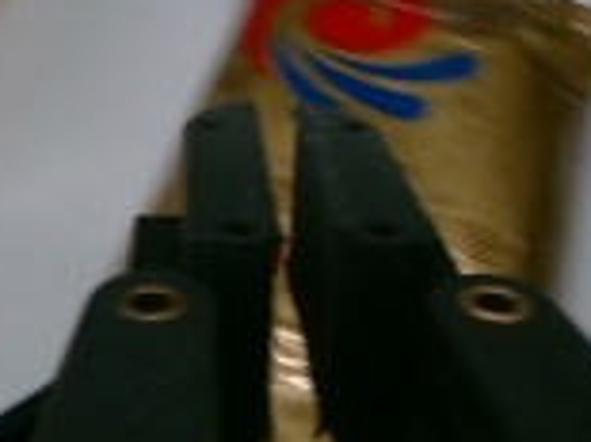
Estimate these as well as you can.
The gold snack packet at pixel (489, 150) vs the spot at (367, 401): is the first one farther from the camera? Yes
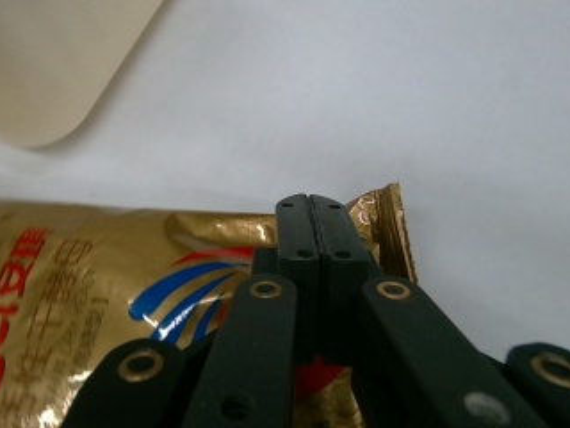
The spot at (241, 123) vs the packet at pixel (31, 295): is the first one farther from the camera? Yes
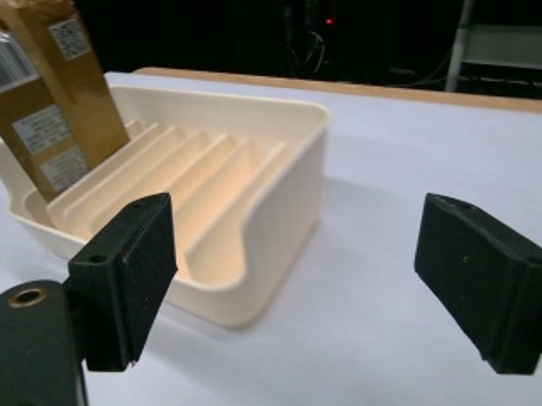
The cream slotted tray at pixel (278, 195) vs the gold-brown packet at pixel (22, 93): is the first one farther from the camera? No
